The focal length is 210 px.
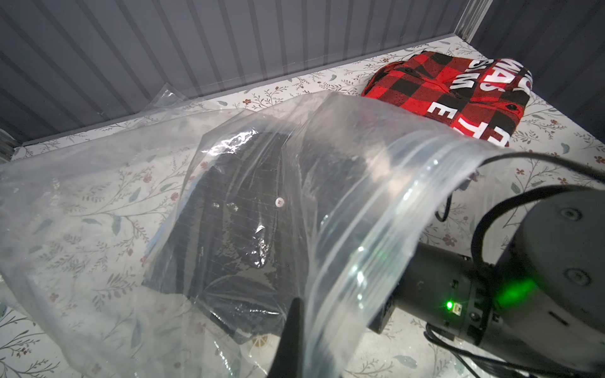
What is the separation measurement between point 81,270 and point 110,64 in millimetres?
364

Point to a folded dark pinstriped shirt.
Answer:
[236, 223]

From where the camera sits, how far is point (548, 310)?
0.088 m

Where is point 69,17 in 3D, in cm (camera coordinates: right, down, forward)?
(-39.2, -26.8, 35.5)

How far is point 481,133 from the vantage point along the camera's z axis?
0.311m

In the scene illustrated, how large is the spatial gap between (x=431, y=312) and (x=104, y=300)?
15.98 inches

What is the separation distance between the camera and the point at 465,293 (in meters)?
0.140

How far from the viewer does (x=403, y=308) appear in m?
0.163

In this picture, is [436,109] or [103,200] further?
[103,200]

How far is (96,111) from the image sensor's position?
1.570 feet

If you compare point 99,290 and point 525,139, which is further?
point 525,139

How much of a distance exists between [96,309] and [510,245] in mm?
455

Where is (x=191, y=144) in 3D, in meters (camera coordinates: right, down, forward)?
(-0.227, -0.083, 0.435)

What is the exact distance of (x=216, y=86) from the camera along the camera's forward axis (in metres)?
0.518

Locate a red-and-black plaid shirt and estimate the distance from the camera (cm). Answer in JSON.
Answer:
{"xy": [458, 91], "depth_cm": 37.7}

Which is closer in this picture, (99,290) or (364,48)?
(99,290)

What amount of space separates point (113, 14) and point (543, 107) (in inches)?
33.55

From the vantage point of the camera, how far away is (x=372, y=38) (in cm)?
55.5

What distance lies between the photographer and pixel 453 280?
146 mm
